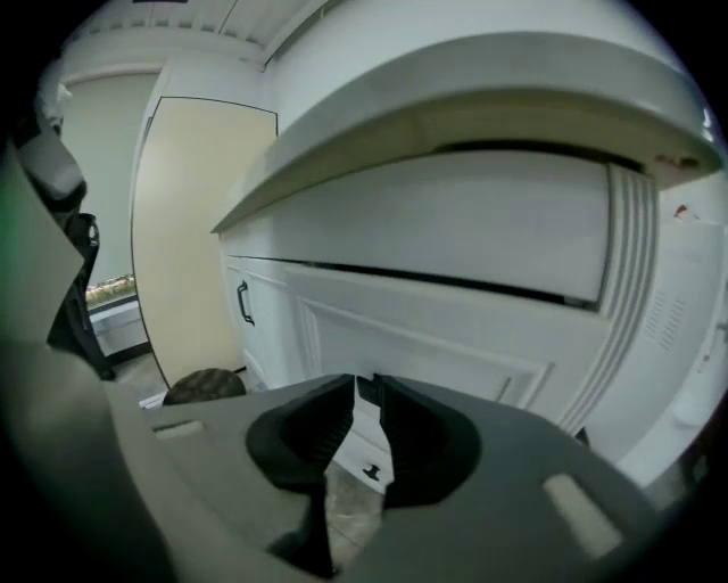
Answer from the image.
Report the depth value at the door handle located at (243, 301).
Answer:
0.424 m.
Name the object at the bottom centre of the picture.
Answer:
A gripper with black jaws
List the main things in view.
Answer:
White cabinets, countertop, beige panel, black handle, gripper jaws
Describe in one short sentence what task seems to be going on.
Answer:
A gripper is being held near the front of a white cabinet, possibly to open it.
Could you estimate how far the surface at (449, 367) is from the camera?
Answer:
0.111 m.
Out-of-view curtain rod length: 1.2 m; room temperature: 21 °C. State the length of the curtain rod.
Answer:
1.2 m
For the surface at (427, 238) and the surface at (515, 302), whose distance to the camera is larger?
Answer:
The surface at (427, 238).
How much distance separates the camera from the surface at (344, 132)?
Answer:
0.085 m.
